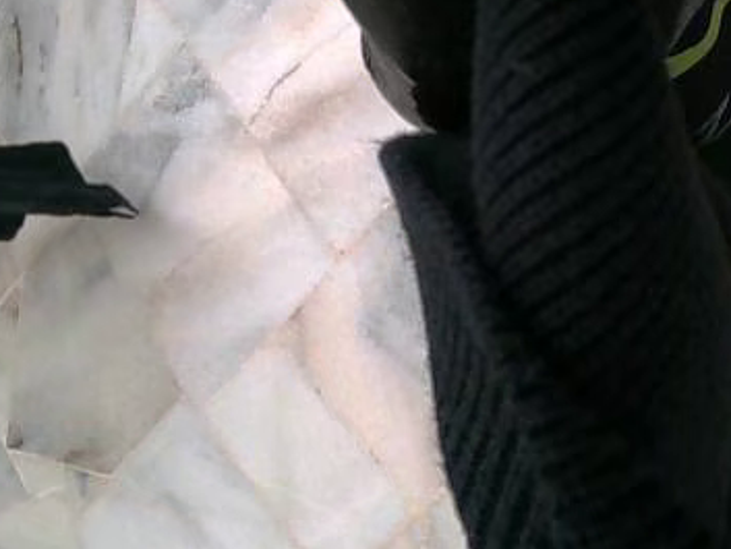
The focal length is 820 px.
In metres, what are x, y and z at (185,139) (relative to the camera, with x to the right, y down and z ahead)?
(-0.216, -0.164, 1.012)

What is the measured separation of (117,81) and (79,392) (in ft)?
1.312

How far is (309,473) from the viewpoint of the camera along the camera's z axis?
914mm

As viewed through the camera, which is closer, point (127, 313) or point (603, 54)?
point (603, 54)

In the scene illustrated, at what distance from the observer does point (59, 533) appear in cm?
112.9

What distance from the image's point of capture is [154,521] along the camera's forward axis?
1.037 metres

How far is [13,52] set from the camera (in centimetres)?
119.8

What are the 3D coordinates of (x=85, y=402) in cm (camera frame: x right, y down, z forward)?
(-35.1, 16.0, 110.3)

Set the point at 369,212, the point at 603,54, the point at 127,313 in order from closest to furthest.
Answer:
the point at 603,54 < the point at 369,212 < the point at 127,313

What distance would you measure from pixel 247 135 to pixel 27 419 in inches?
20.13

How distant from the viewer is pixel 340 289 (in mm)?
890

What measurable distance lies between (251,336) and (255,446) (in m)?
0.121

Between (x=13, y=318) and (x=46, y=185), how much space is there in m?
0.314

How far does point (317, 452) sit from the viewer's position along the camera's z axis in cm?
90.7

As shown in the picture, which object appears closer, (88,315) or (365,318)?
(365,318)

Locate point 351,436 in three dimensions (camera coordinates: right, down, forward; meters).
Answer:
(-0.013, 0.167, 0.885)

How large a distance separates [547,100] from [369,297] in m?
0.814

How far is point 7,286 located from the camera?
47.00 inches

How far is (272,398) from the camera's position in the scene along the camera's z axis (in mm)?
939

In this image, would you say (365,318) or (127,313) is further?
(127,313)

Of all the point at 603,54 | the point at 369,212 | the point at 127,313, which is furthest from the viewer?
the point at 127,313

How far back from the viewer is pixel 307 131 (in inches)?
35.91

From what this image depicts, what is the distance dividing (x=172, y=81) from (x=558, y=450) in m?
1.019
